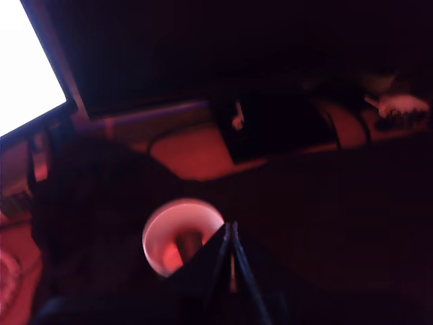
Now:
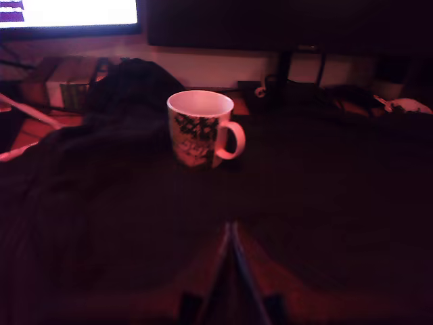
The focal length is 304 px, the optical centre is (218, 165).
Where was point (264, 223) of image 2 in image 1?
out of view
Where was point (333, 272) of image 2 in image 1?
out of view
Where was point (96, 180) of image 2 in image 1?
out of view
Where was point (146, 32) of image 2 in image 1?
[83, 107]
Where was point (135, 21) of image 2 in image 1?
[65, 101]
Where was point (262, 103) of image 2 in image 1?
[243, 144]
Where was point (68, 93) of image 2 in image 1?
[7, 205]
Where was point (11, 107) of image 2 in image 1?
out of view
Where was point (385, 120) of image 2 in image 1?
[388, 160]
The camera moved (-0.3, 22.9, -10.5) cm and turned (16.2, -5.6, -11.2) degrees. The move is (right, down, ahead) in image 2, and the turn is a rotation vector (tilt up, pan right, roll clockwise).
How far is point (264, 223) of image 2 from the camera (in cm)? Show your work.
Match in image 1: out of view, so can't triangulate
Depth ~ 31.3 cm
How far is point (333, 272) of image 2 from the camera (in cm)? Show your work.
Match in image 1: out of view, so can't triangulate
Depth ~ 27.1 cm
